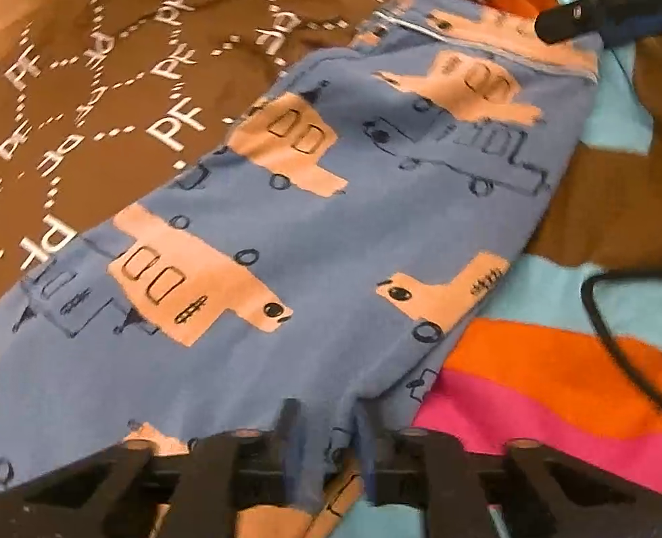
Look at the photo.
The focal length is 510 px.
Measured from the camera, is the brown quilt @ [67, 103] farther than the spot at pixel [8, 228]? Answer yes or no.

Yes

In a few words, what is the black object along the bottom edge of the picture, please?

A gripper's jaws

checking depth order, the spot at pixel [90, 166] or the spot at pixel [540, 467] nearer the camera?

The spot at pixel [540, 467]

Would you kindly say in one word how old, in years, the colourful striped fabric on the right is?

Unknown

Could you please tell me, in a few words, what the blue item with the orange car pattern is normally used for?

Wearing as clothing

